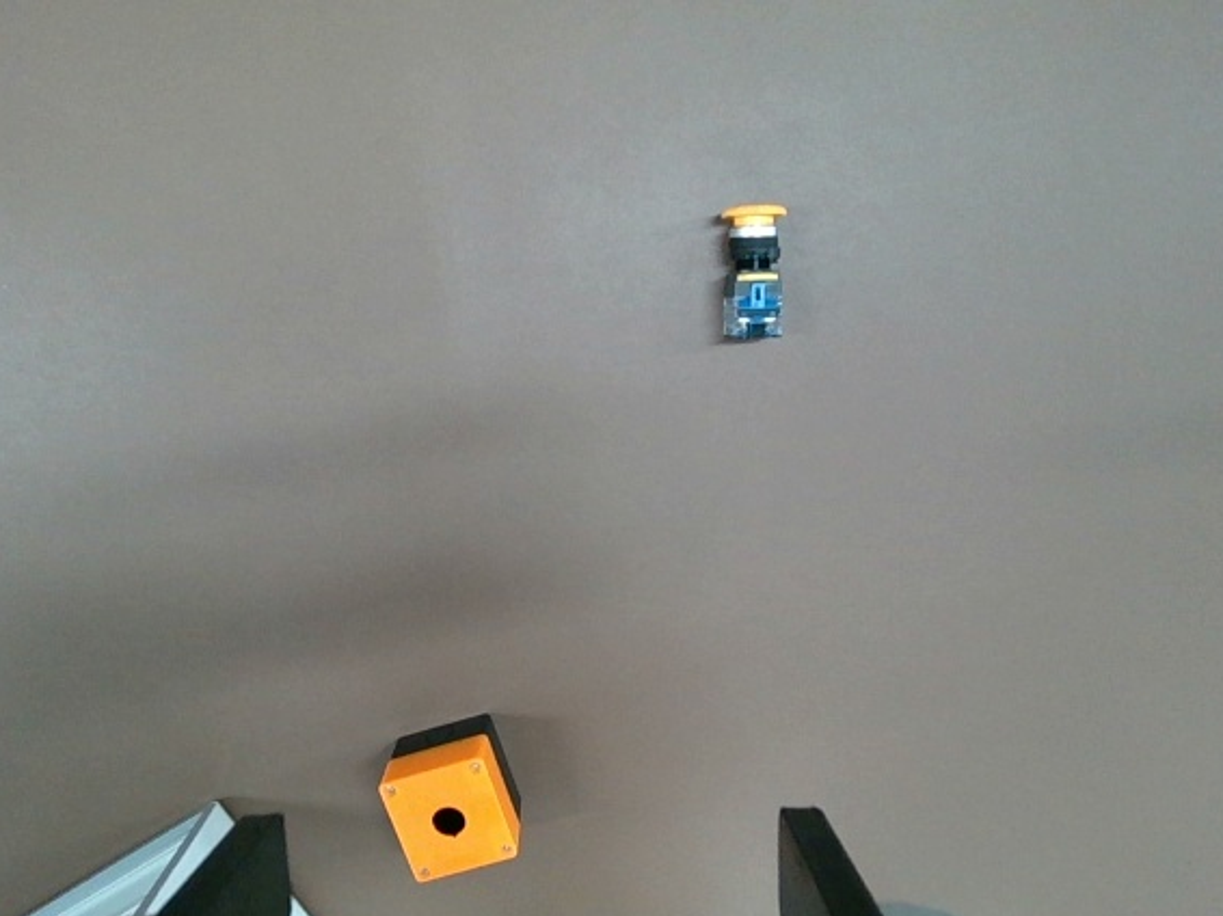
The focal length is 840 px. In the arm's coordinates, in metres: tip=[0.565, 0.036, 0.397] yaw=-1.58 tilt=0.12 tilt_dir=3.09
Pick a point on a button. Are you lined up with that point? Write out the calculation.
Button: at (753, 277)
Going straight down, the gripper lands at: (568, 471)
Offset right in the picture ≈ 0.114 m
Offset up in the picture ≈ 0.123 m
Picture right, in the arm's axes = (cos(yaw), sin(yaw)) = (cos(-1.58), sin(-1.58)) = (-0.009, -1.000)
Picture up, in the arm's axes = (-sin(yaw), cos(yaw)) = (1.000, -0.009)
Move = offset right * picture right + offset up * picture up = 0.114 * (-0.009, -1.000) + 0.123 * (1.000, -0.009) = (0.122, -0.115) m
New position = tip + move = (0.565, 0.036) + (0.122, -0.115) = (0.687, -0.079) m
Length of the move = sqrt(0.122^2 + (-0.115)^2) = 0.168 m
Lined up (within 0.02 m)? 0.168 >= 0.02, so no
